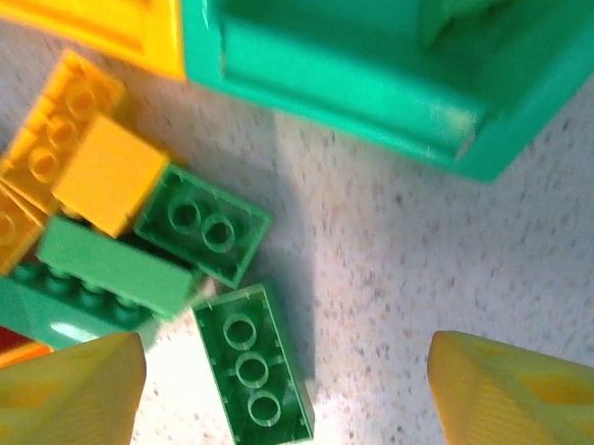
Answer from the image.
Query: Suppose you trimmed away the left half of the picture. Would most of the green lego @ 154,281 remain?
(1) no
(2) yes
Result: 1
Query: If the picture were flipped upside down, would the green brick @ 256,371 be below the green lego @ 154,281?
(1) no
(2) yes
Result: 1
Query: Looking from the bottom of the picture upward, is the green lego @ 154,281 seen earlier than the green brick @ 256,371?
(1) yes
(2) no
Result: 2
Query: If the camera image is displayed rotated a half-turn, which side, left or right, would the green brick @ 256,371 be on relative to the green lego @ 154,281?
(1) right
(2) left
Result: 2
